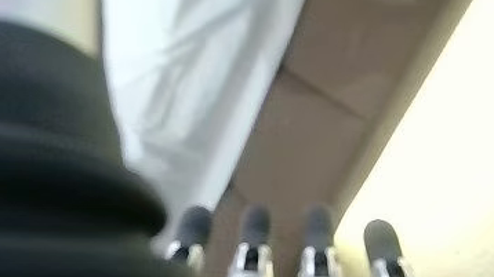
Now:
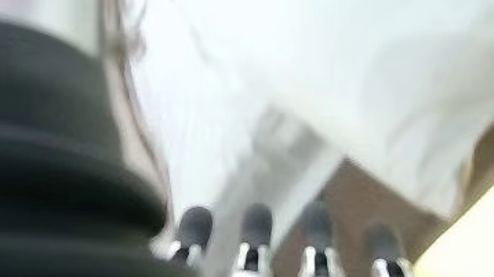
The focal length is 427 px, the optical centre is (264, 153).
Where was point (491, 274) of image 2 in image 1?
[406, 225]
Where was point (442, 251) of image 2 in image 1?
[357, 210]
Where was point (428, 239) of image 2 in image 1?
[340, 199]
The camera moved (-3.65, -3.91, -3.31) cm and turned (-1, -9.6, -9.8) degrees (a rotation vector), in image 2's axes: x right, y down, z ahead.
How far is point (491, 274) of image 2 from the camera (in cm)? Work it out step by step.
In image 1: (406, 225)
Lens distortion: too large to triangulate
Depth by eye ~ 67.5 cm
